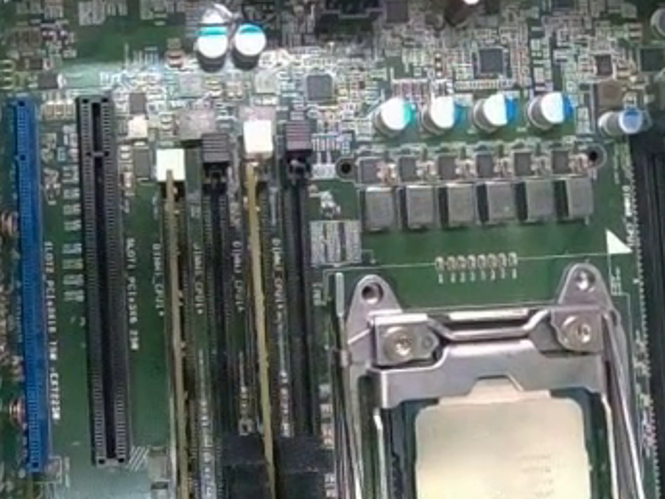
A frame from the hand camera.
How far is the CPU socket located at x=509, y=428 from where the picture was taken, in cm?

The depth is 20.1 cm.

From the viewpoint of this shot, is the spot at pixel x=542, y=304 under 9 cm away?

No.

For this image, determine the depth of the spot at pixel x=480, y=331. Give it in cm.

It's roughly 20.2 cm from the lens.

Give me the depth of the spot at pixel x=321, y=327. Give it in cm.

Estimated at 20.0 cm.

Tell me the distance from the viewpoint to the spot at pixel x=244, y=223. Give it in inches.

Around 7.5 in.

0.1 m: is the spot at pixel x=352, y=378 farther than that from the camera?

Yes.

